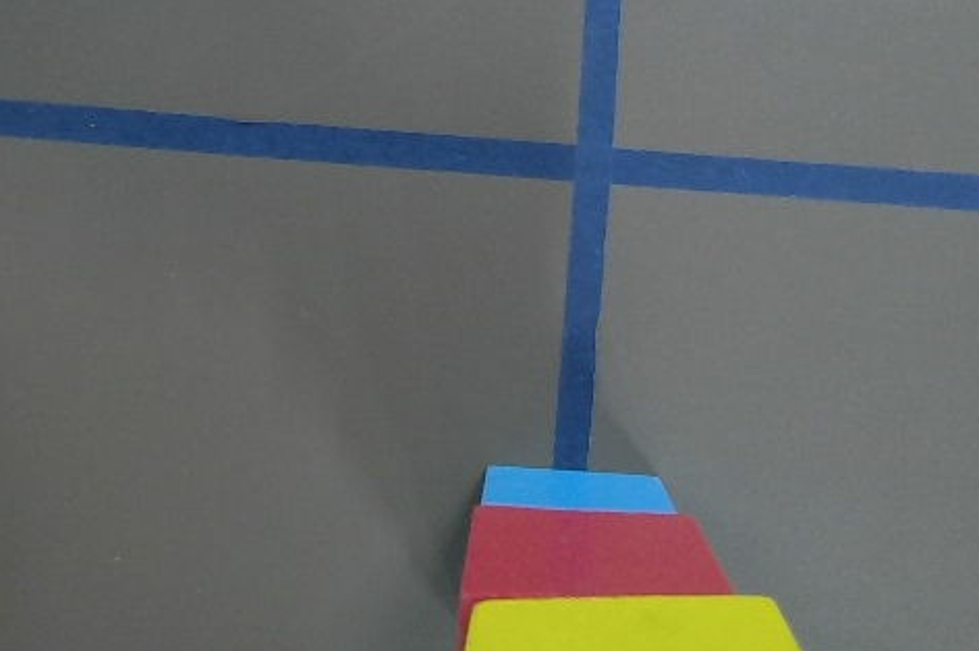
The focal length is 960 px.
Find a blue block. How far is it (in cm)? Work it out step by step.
Location: (509, 486)
Endpoints: (485, 484), (669, 496)
Size in pixels = √((669 − 485)² + (496 − 484)²) = 184 px
Actual size ≈ 4.8 cm
Depth = focal length × actual size / size in pixels = 960 × 4.8 / 184 = 25.0 cm
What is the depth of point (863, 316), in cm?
26.9
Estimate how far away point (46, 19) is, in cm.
26.1
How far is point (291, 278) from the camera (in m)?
0.265
